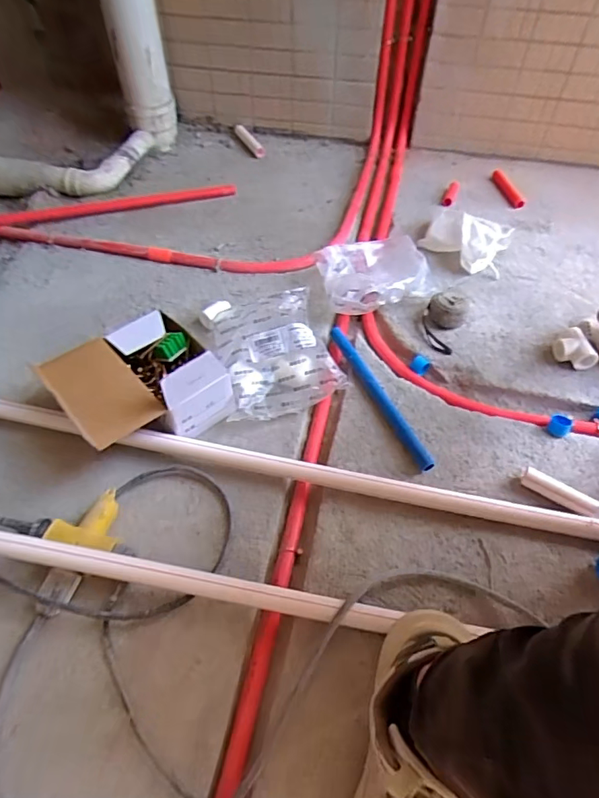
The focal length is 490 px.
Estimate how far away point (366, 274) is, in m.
0.837
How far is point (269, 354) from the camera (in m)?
0.713
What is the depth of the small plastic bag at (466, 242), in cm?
95.4
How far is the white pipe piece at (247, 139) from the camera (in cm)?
119.3
